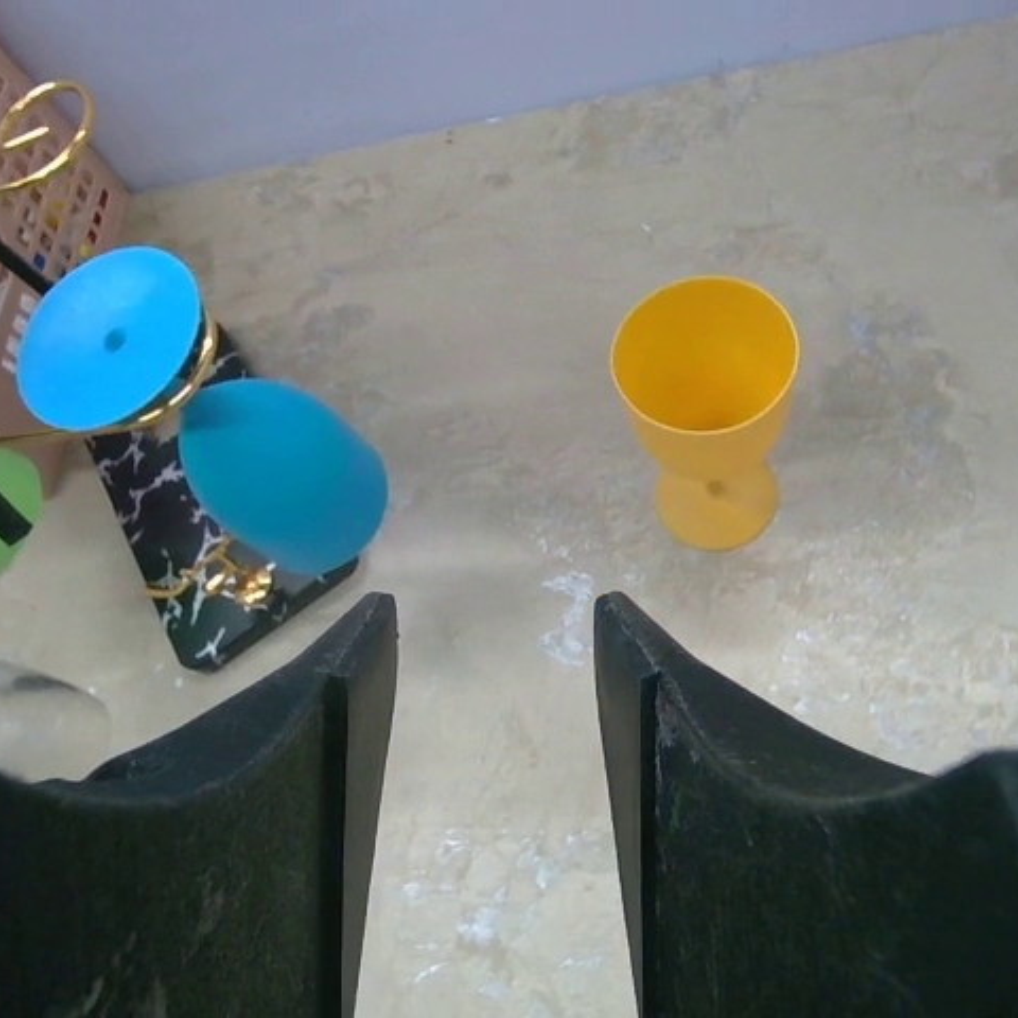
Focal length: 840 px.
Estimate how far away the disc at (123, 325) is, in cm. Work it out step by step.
Actual size ≈ 7.4 cm
Edge pixels: (34, 414), (183, 266)
Size in the image = √((183 − 34)² + (414 − 266)²) = 210 px
Depth = focal length × actual size / size in the image = 840 × 7.4 / 210 = 29.6 cm
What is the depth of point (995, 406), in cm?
50.0
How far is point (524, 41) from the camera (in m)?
0.644
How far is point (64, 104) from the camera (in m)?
0.704
